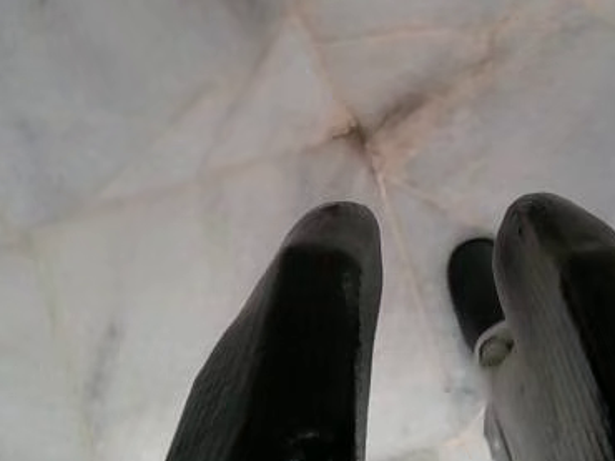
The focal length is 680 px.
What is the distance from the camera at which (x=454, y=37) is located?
66.2cm

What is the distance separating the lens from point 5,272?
763mm

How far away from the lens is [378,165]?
681mm

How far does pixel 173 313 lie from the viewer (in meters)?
0.727

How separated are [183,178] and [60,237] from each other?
0.145 metres

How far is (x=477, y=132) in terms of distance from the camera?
2.170 feet

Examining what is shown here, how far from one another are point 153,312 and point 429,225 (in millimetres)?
296

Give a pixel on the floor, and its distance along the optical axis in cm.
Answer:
(102,114), 73.5 cm

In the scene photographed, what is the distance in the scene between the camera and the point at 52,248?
75.1 centimetres

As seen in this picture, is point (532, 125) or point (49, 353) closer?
point (532, 125)

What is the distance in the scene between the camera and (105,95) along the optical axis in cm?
73.4

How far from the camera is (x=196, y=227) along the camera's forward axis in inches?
28.30

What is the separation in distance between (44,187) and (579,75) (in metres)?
0.564

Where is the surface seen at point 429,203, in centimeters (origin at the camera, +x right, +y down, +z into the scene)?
(12.1, -2.6, 67.3)

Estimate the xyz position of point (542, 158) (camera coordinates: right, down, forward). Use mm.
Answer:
(232, -70, 653)

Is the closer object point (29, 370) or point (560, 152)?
point (560, 152)

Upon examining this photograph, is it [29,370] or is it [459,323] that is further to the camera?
[29,370]

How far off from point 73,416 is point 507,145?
1.718 ft
